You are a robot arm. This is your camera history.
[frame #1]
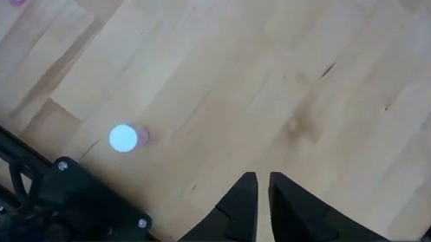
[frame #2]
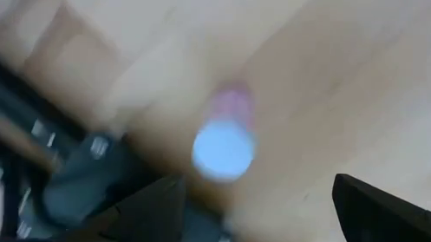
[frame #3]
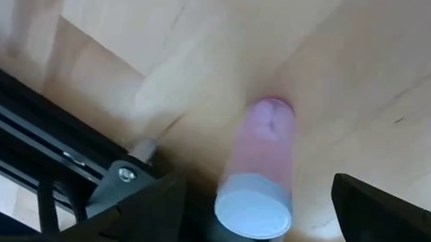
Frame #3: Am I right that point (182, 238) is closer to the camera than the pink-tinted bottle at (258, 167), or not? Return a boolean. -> False
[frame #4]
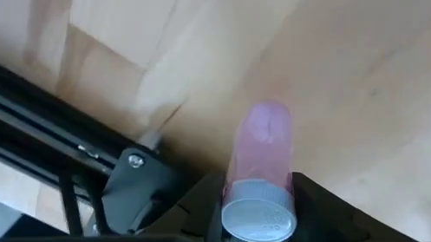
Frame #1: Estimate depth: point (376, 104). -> Approx. 0.338 meters
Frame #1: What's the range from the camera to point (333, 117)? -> Approx. 0.338 meters
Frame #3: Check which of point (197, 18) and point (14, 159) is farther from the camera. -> Point (14, 159)
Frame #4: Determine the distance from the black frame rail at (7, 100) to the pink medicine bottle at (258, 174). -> Approx. 0.175 meters
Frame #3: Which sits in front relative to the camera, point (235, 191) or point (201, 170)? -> Point (235, 191)
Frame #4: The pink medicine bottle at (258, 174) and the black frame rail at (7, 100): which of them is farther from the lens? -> The black frame rail
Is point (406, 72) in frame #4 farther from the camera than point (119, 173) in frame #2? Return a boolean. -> False
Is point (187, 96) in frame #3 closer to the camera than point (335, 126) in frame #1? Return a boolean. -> True
